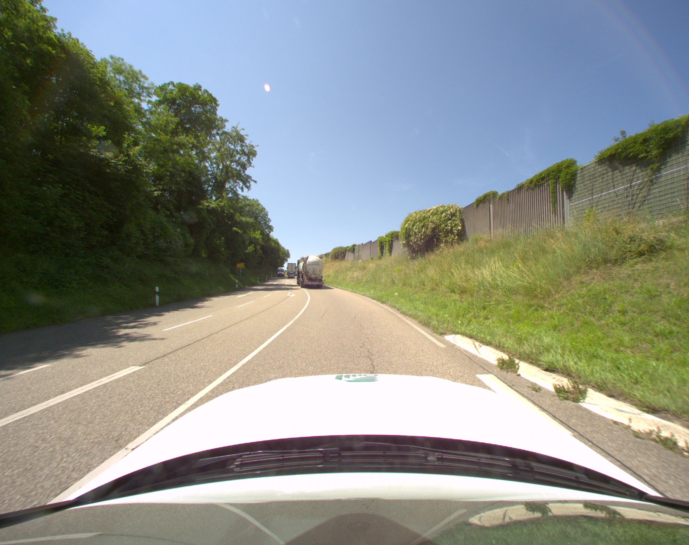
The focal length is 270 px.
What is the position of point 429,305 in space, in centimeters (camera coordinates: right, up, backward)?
(373, -141, -1142)

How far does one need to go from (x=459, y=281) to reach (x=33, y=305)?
15782mm

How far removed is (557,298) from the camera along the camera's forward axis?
715cm

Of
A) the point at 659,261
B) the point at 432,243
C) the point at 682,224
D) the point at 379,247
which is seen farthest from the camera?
the point at 379,247

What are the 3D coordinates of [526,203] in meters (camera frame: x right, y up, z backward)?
(9.85, 3.66, -13.98)

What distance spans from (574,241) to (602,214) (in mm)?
1825

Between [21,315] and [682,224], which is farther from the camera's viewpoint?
[21,315]

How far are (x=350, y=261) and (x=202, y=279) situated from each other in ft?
95.8

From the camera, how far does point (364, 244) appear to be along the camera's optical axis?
49.7 meters

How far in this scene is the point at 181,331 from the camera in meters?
7.28

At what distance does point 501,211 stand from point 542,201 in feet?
9.41

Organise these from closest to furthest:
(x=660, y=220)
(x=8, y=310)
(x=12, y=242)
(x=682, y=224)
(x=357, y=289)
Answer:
(x=682, y=224), (x=660, y=220), (x=8, y=310), (x=12, y=242), (x=357, y=289)

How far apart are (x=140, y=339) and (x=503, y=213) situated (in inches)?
702

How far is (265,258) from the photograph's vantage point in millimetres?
70826

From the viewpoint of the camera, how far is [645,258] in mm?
6701

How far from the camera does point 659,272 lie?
6.05 meters

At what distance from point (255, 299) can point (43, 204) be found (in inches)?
393

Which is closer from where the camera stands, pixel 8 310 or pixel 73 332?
pixel 73 332

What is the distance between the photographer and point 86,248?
15.4 metres

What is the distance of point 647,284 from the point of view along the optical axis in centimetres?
584

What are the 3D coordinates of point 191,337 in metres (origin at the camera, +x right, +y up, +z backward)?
(-3.71, -1.56, -6.60)

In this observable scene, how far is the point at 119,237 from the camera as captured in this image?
16.9m
